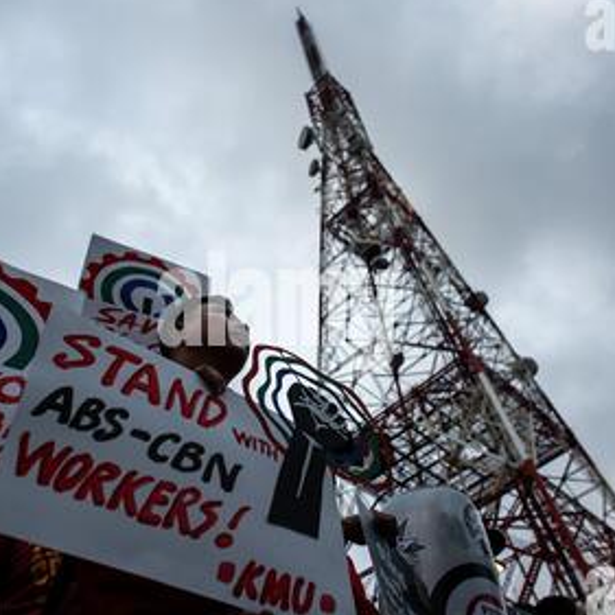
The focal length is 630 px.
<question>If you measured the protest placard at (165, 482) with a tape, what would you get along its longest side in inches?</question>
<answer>~26.0 inches</answer>
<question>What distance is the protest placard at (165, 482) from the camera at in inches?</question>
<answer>~42.4 inches</answer>
